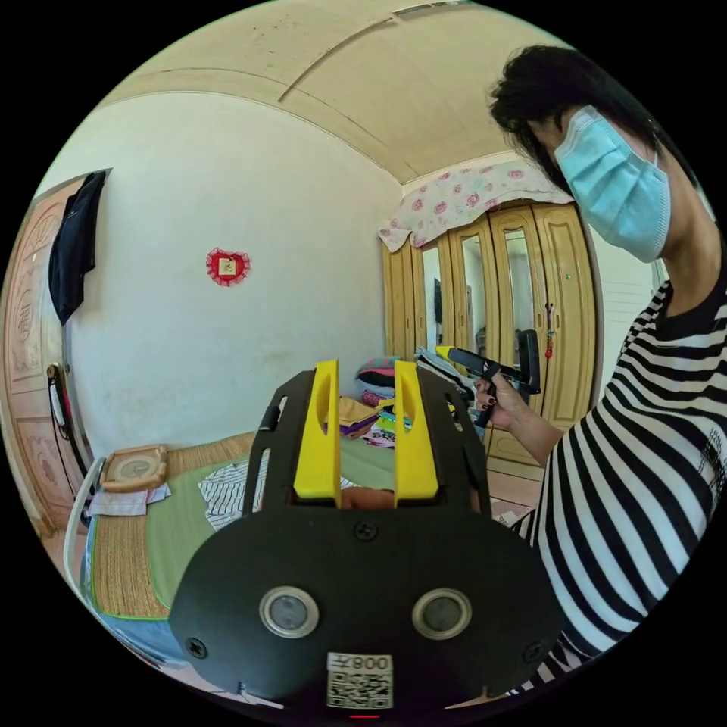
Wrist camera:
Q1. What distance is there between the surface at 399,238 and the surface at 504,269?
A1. 54.7 in

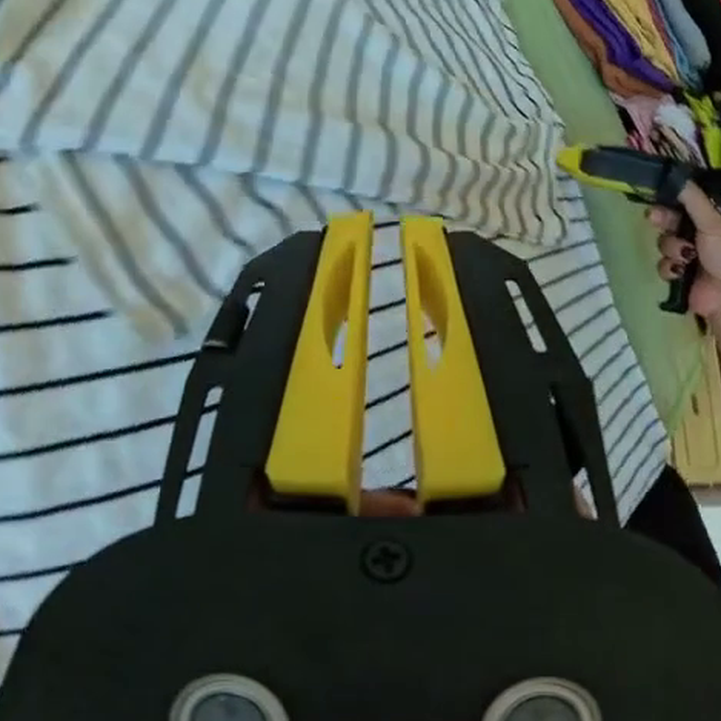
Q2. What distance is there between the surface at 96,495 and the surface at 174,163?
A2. 8.2 in

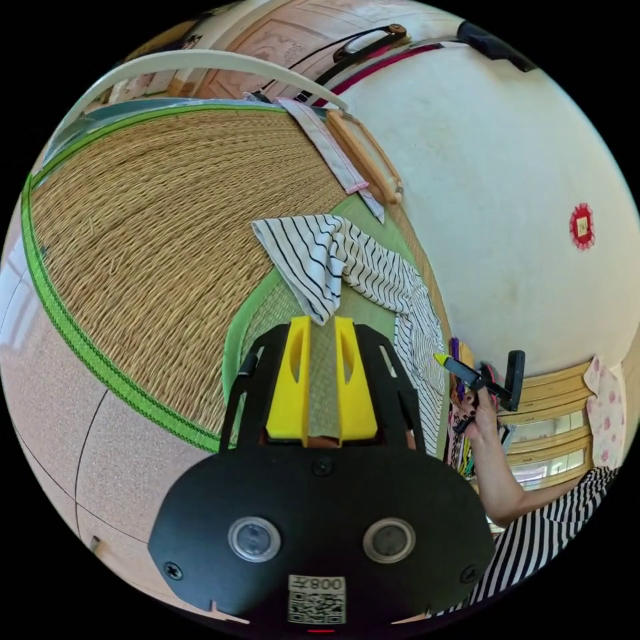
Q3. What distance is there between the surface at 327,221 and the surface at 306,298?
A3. 8.0 in

